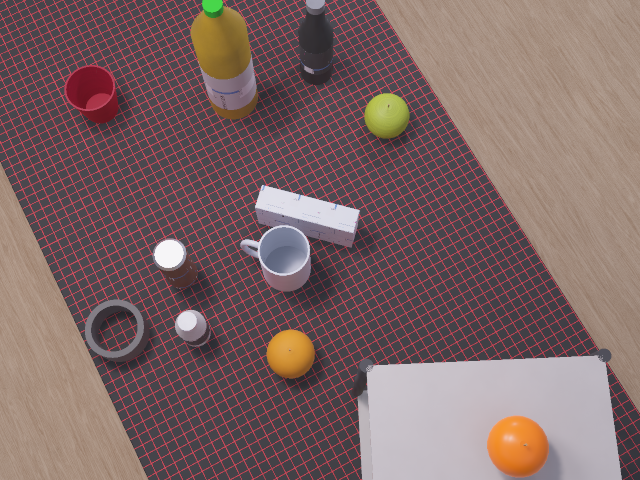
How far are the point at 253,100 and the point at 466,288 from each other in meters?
0.501

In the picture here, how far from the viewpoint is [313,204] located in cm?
137.5

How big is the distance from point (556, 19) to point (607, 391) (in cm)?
166.7

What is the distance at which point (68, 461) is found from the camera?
211.7 centimetres

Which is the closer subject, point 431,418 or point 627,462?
point 431,418

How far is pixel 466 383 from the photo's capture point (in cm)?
107.4

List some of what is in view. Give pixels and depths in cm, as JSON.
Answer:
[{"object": "bottle", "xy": [193, 328], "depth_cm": 130.8}]

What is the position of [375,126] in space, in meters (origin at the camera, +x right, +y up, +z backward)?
(0.097, 0.198, -1.451)

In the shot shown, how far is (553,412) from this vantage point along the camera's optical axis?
1.063 m

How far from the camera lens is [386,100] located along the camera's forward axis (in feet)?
4.744

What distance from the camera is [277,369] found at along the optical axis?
1.333m

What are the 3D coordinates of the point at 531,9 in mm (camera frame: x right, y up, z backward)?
(628, 685, -2477)

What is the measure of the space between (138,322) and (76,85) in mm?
444

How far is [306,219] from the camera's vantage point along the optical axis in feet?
4.489

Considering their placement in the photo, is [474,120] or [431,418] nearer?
[431,418]

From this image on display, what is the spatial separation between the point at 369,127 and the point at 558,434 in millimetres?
641

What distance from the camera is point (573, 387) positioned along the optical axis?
1072 mm

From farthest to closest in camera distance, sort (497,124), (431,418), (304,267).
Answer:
1. (497,124)
2. (304,267)
3. (431,418)
